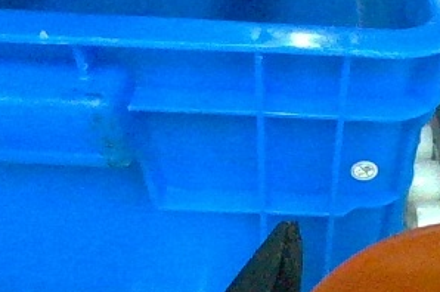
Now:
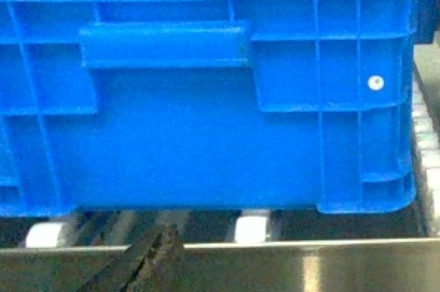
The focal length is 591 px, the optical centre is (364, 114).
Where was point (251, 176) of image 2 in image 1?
[150, 271]
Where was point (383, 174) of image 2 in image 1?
hidden
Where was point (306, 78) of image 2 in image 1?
[239, 164]
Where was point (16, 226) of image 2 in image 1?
out of view
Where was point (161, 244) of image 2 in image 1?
on the gripper
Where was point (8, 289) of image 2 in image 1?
out of view
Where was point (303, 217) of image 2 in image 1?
out of view
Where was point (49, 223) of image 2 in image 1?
out of view
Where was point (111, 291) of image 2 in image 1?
on the gripper
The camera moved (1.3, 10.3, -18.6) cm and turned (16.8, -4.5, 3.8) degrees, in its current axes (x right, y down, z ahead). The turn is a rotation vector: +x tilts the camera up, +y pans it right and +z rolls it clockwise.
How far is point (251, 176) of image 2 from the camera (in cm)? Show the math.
In image 1: (150, 271)
Lens distortion: small
Without the rotation = (150, 271) rotated by (-16.8, 4.5, -3.8) degrees = (194, 486)
Disparity in y = 486 − 176 = 310 px
Pixels from centre = 486 − 114 = 372 px
Depth = (focal length × move down − pixels from centre × move ahead) / disparity = (591 × 10.3 − 372 × (-18.6)) / 310 = (6087.3 − (-6919.2)) / 310 = 13006.5 / 310 = 42.0 cm
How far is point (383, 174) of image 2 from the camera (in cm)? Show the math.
In image 1: hidden, so can't triangulate
Depth by eye ≈ 40.9 cm
